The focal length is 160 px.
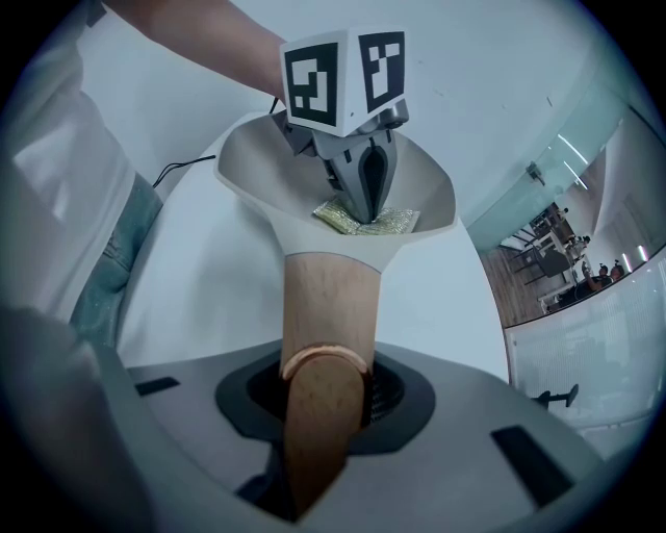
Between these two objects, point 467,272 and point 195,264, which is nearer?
point 195,264

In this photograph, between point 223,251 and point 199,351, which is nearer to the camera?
point 199,351

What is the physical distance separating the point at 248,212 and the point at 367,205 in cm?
15.9

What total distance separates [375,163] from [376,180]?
0.020 meters

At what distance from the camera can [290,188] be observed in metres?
0.209

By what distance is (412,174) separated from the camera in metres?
0.235

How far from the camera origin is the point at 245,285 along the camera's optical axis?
6.01 inches

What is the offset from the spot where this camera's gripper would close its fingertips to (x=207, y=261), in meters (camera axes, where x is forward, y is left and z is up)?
(0.051, 0.140, 0.054)

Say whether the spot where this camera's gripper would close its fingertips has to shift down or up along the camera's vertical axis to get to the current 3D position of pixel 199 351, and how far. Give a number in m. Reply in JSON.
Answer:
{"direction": "down", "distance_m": 0.034}

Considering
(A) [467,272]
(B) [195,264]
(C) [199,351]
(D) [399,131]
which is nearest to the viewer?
(C) [199,351]

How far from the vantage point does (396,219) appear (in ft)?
0.637

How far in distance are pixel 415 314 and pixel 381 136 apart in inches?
7.95

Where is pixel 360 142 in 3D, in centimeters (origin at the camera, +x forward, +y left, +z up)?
(12.4, -2.6, 11.2)

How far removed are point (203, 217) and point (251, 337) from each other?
7.20 inches

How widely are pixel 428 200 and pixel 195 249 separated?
335mm

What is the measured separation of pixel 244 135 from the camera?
160mm

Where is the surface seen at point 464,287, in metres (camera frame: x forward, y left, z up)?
(0.198, -0.203, -0.038)

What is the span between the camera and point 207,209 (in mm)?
192

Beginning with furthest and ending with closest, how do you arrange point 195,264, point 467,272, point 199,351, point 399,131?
1. point 399,131
2. point 467,272
3. point 195,264
4. point 199,351

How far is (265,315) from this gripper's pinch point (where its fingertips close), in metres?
0.068

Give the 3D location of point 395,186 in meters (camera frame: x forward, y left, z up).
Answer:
(0.247, -0.111, 0.132)

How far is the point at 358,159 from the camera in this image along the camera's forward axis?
136mm

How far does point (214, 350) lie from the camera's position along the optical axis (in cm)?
11.9

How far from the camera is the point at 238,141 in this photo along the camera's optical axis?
0.509 ft

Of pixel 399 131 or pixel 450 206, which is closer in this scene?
pixel 450 206

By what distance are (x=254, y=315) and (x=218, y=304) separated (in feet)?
0.140

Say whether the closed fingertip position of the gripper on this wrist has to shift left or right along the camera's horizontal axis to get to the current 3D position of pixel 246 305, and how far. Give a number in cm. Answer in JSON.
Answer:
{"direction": "left", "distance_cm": 7.9}
